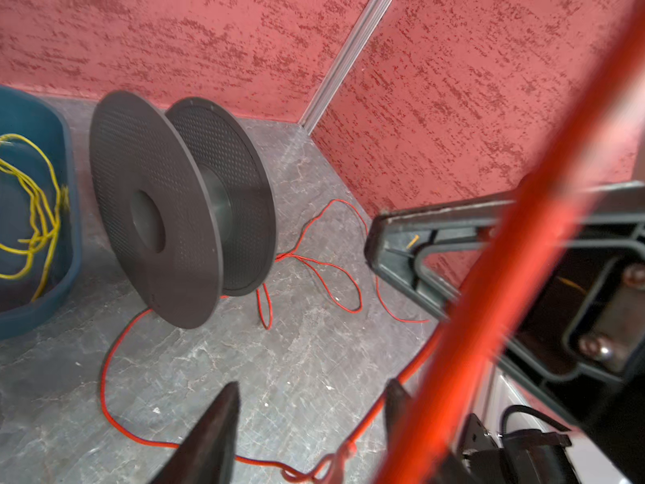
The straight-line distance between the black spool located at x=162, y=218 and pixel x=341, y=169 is 643 millimetres.
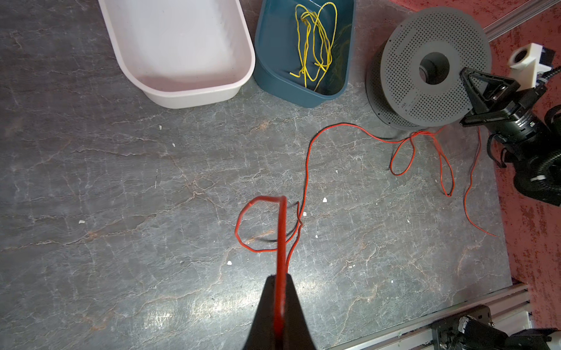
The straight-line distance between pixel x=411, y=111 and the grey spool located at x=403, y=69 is 78 millimetres.
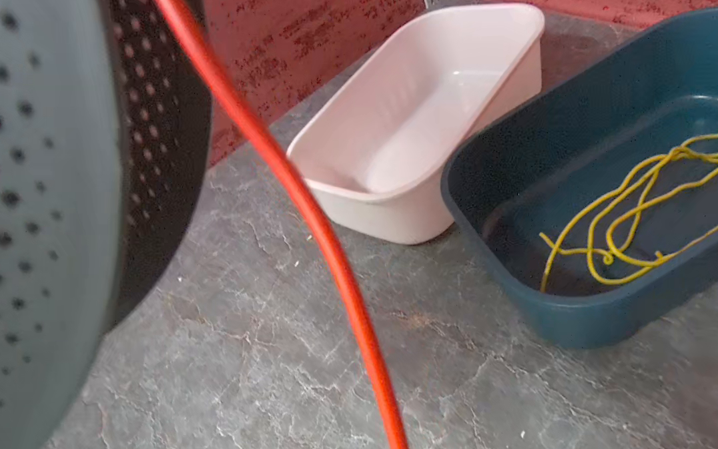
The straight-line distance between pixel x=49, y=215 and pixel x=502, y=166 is 298 millimetres.
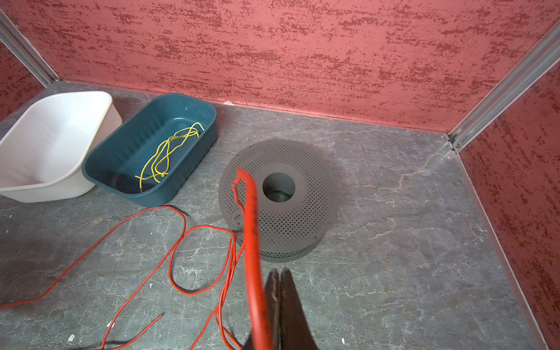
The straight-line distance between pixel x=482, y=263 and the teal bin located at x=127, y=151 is 698 millimetres.
